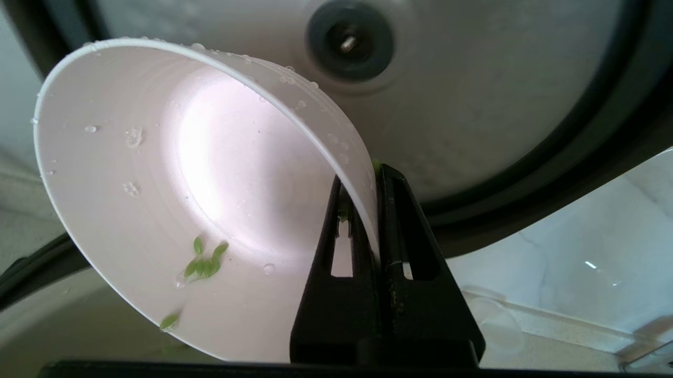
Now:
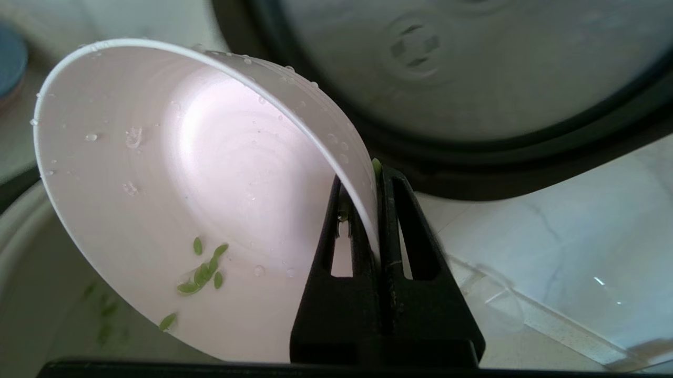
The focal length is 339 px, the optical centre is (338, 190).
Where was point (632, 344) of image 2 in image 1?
[638, 326]
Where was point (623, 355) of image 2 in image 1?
[631, 339]
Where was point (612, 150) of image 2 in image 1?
[553, 202]
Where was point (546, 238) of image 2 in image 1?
[524, 246]
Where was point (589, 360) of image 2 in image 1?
[599, 353]
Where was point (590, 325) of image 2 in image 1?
[591, 318]
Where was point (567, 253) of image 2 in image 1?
[549, 256]
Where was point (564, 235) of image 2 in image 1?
[541, 239]
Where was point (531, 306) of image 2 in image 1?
[529, 313]
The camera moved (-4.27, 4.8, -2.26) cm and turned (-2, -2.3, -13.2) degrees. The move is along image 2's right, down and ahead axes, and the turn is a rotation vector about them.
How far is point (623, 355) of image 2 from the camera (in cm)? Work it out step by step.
In image 1: (631, 339)
Lens distortion: small
Without the rotation = (631, 339) rotated by (2, 2.3, 13.2) degrees = (608, 395)
Disparity in y = 395 − 355 = 40 px
Pixels from centre = 395 − 190 = 205 px
Depth = (focal length × move down − pixels from centre × move ahead) ÷ disparity = (339 × 4.8 − 205 × (-2.26)) ÷ 40 = (1627.2 − (-463.3)) ÷ 40 = 2090.5 ÷ 40 = 52.3 cm
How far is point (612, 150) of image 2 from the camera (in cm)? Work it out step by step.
In image 1: (553, 202)
Lens distortion: small
Without the rotation = (553, 202) rotated by (2, 2.3, 13.2) degrees = (564, 242)
Disparity in y = 242 − 150 = 92 px
Pixels from centre = 242 − 190 = 52 px
Depth = (focal length × move down − pixels from centre × move ahead) ÷ disparity = (339 × 4.8 − 52 × (-2.26)) ÷ 92 = (1627.2 − (-117.52)) ÷ 92 = 1744.72 ÷ 92 = 19.0 cm
